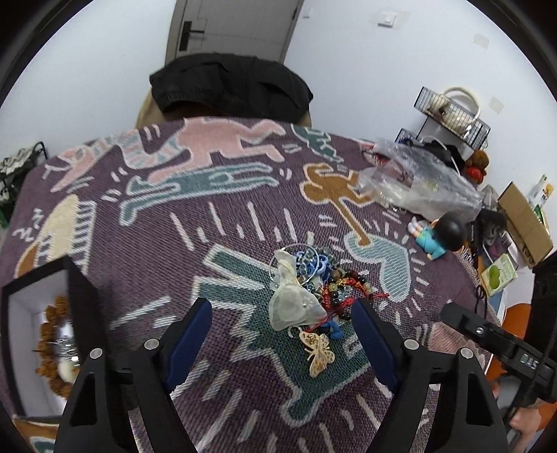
(1) How far back from the lens is the spot at [313, 107]?
Solution: About 115 cm.
(2) What's the as-the-crow-flies distance from the spot at [283, 123] to the spot at [313, 107]?
Solution: About 97 cm.
(3) dist the spot at [229, 63] to the spot at [397, 112]?
Solution: About 72 cm.
(4) How much more distant from the viewpoint is the spot at [283, 123] than the spot at [183, 228]?
Solution: About 19 cm.
(5) Has the spot at [353, 272] got more than 33 cm of space between it and the camera? Return a boolean.
Solution: False
(6) What depth does the camera see the spot at [397, 112] at?
Solution: About 72 cm.
(7) How do the spot at [229, 63] and the spot at [142, 395] compare, which is closer to the camera?
Solution: The spot at [142, 395].
(8) Estimate, in the real 3D scene, the distance from the spot at [183, 228] to the spot at [353, 272].
Solution: About 19 cm.
